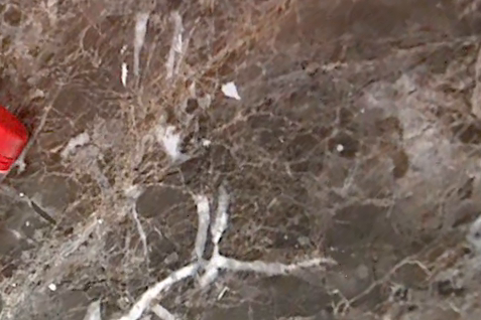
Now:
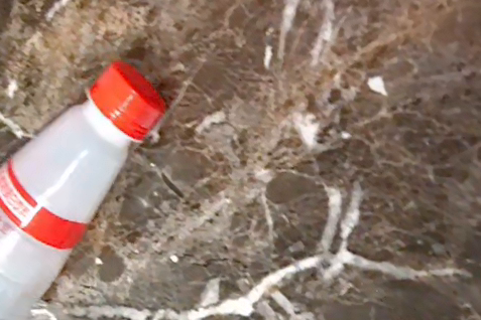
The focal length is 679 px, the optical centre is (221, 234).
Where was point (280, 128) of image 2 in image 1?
[143, 142]
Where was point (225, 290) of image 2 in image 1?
[106, 311]
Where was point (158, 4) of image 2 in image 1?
[11, 33]
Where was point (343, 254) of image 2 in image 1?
[216, 258]
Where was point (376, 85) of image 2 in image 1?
[229, 90]
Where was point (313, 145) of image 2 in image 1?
[176, 156]
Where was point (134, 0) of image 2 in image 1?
out of view
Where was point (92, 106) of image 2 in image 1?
out of view
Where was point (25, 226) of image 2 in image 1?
out of view
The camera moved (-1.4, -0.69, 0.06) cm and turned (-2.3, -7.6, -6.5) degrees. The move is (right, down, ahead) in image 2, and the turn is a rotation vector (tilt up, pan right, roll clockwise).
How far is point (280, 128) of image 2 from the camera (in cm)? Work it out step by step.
Same point in image 1: (143, 142)
Lens distortion: small, but non-square pixels can throw off triangulation
Estimated depth ≈ 26.8 cm
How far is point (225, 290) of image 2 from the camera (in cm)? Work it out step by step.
Same point in image 1: (106, 311)
Lens distortion: small, but non-square pixels can throw off triangulation
Estimated depth ≈ 27.9 cm
